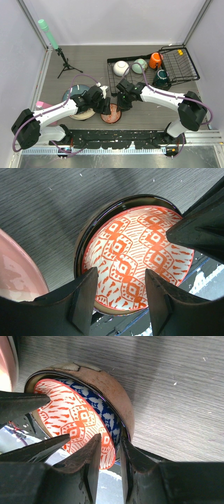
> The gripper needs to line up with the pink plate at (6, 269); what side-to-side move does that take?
8.4 centimeters to the left.
